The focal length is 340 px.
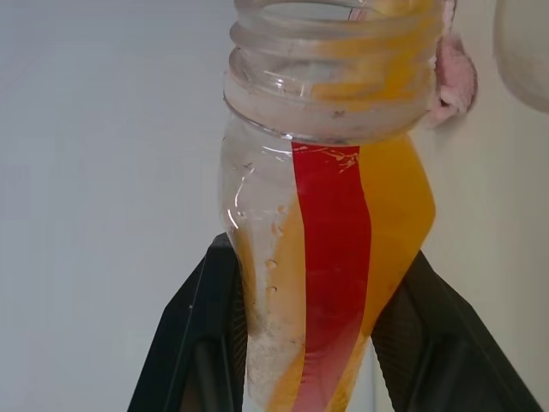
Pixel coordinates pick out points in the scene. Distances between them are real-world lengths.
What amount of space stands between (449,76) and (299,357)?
1.087 feet

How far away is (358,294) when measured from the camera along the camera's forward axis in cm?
6.4

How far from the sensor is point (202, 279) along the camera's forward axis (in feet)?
0.23

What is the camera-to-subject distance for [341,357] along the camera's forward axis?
2.98 inches

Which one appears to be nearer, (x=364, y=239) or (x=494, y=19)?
(x=364, y=239)

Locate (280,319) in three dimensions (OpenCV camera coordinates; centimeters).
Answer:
(0.1, 2.3, 7.0)

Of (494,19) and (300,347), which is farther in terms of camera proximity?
(494,19)

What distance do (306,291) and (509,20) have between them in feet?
1.20

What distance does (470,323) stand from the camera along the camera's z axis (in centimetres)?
6.4

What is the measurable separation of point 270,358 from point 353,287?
0.03 m

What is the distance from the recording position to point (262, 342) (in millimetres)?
78

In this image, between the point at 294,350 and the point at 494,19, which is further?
the point at 494,19

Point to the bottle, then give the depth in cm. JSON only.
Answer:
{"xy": [330, 257], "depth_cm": 6.3}

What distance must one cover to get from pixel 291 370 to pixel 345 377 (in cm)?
1.5

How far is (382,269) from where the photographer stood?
0.212 feet

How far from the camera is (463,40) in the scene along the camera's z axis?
343 millimetres

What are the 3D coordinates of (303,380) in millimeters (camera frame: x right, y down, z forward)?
(7, 43, 83)

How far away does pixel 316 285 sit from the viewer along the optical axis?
64 millimetres
